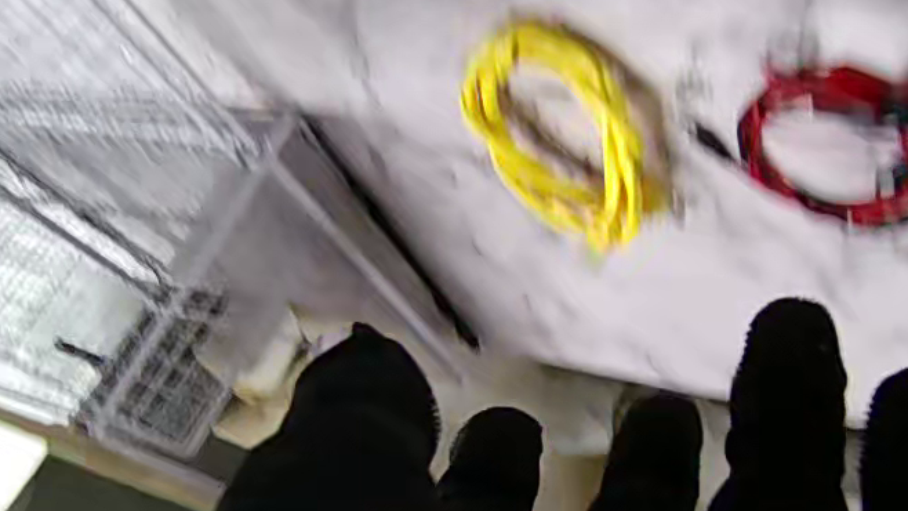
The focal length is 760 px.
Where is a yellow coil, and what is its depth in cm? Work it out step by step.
Pixel: (598, 210)
Endpoints: (505, 27), (628, 241)
Size in the image = sqrt((628 - 505)^2 + (241 - 27)^2) = 247 px
Physical size ≈ 9.5 cm
Distance = focal length * physical size / size in the image = 760 * 9.5 / 247 = 29.2 cm
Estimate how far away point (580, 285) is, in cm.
43.4
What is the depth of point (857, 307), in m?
0.35
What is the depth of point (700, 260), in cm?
36.5
